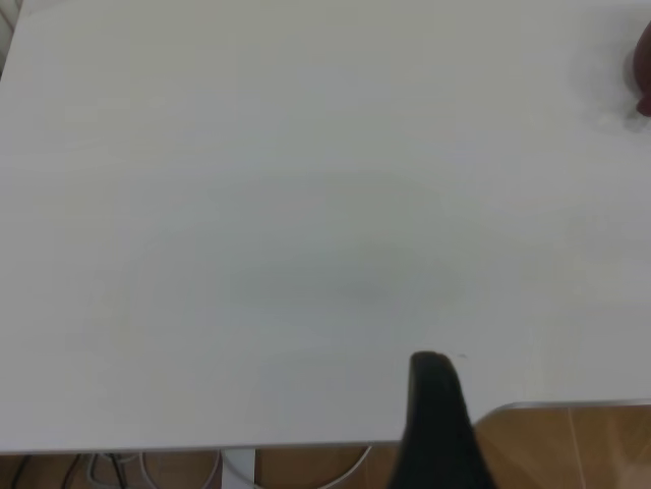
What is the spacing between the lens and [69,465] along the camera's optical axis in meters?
1.428

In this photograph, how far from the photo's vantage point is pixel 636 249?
51.4 cm

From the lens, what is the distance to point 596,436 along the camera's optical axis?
1326 mm

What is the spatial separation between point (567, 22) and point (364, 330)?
1.236 ft

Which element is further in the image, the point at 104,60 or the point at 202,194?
the point at 104,60

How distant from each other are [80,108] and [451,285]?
1.261 feet

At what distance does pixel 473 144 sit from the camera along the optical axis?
1.850 ft

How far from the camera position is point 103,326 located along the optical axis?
1.648ft

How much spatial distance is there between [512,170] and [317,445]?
11.31 inches

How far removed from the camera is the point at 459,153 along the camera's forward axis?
22.08 inches

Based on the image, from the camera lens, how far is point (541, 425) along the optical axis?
1.342 meters

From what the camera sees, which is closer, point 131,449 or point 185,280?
point 131,449

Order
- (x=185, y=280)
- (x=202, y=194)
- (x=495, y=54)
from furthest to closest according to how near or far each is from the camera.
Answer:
(x=495, y=54) > (x=202, y=194) > (x=185, y=280)

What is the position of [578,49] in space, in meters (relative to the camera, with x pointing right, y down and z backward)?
(0.237, -0.195, -0.606)

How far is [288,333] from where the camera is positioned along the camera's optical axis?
49.4 cm

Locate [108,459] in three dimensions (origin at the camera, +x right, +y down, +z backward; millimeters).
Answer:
(-509, 473, -1430)

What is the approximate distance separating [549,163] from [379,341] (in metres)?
0.223

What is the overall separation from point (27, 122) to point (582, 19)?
545 millimetres

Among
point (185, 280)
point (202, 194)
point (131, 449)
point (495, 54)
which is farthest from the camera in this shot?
point (495, 54)

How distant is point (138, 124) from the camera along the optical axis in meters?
0.587

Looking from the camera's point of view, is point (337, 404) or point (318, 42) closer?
point (337, 404)

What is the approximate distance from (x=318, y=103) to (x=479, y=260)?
0.699ft

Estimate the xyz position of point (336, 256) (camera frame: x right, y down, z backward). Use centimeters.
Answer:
(0.3, 0.4, -52.2)
